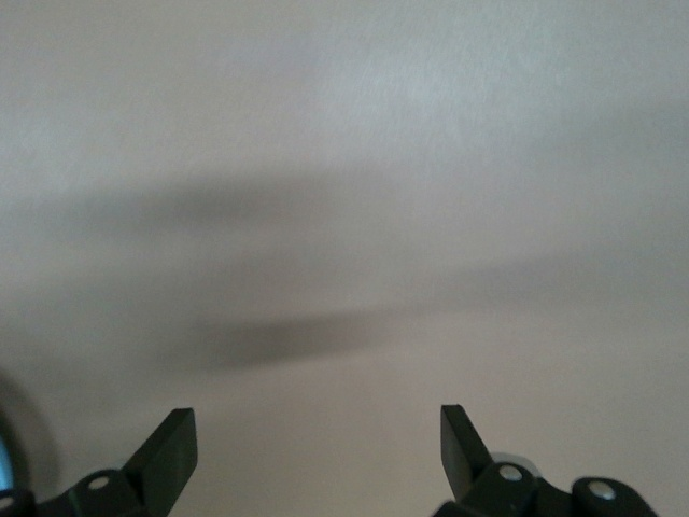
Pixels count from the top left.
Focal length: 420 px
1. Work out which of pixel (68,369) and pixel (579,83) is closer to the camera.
pixel (579,83)
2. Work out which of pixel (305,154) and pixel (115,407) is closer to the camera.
pixel (305,154)
